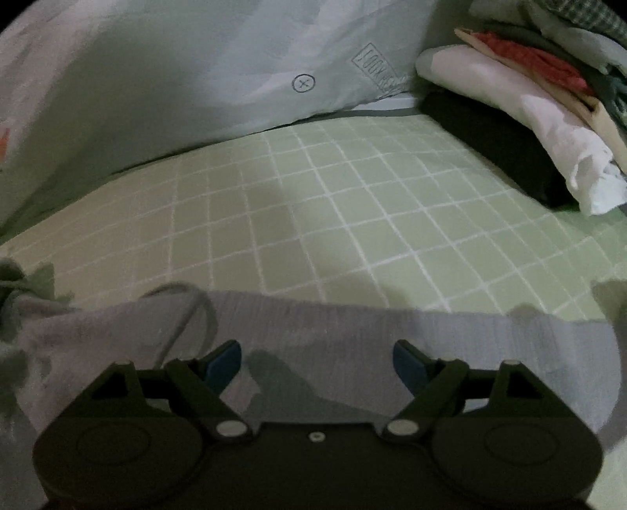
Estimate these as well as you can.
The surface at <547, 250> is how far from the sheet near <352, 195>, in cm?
19.0
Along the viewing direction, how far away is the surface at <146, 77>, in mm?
233
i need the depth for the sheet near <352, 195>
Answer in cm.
25.2
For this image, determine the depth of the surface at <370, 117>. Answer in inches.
14.4
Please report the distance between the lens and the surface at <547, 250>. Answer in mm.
204
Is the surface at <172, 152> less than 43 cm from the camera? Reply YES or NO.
YES
